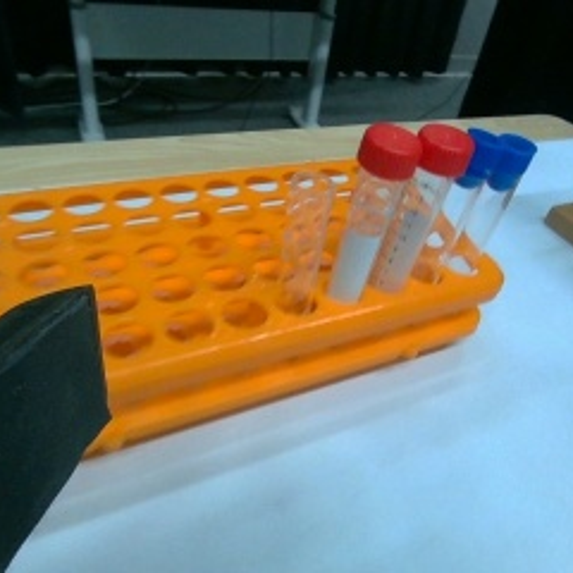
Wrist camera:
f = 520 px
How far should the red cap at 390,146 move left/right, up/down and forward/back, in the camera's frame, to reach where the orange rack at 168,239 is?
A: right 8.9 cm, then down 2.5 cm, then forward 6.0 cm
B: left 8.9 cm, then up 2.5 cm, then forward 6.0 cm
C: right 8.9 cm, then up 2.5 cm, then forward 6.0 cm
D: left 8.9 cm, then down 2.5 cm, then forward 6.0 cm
D
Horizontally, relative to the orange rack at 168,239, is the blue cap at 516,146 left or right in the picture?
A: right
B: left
A
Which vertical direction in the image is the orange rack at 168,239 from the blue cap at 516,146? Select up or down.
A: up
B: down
B
